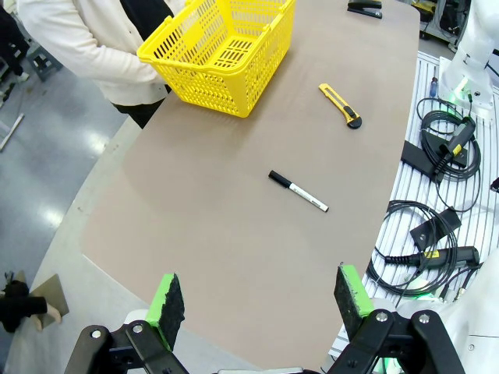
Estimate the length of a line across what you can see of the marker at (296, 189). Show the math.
Physical size: about 13.5 cm
Edge pixels: (269, 173), (327, 209)
Apparent size = sqrt((327 - 269)^2 + (209 - 173)^2) = 68 px
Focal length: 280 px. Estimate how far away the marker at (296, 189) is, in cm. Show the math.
Distance from the camera = focal length * physical size / apparent size = 280 * 13.5 / 68 = 55.6 cm
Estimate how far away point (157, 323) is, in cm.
9.8
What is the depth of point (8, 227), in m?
1.774
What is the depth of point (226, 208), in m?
0.558
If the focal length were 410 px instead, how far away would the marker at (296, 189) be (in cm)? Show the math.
Distance from the camera = focal length * physical size / apparent size = 410 * 13.5 / 68 = 81.4 cm
